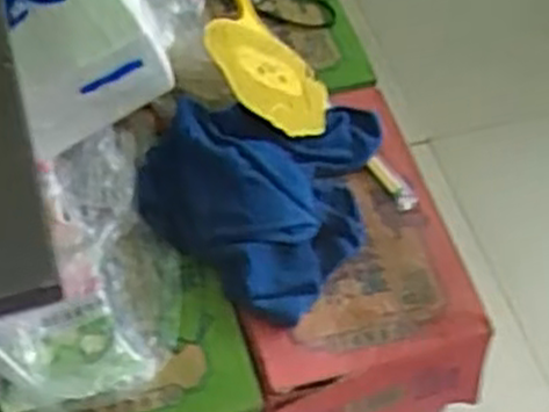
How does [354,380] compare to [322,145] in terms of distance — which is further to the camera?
[322,145]

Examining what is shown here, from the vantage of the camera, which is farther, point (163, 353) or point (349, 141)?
point (349, 141)

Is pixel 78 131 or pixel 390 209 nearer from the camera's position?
pixel 78 131

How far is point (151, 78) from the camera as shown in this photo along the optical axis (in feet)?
2.396

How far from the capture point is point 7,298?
0.408 meters

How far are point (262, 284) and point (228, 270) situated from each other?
3.3 cm

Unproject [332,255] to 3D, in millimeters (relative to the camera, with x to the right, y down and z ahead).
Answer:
(49, 42, 773)

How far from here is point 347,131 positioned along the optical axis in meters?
0.835

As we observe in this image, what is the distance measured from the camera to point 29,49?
689 mm

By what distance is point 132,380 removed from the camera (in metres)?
0.680

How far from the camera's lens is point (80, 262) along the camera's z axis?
0.716 metres

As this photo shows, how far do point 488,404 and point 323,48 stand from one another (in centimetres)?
64.8

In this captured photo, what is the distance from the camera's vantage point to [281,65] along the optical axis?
33.08 inches

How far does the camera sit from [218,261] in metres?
0.752

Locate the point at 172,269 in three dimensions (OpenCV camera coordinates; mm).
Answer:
(-85, 53, 751)

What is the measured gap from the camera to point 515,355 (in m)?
1.382

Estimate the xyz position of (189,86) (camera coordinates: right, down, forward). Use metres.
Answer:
(-0.075, -0.106, 0.798)

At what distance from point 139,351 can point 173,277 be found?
73 millimetres

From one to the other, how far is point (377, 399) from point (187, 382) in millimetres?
165

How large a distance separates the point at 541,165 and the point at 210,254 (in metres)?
0.983

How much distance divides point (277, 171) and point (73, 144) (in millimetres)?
173
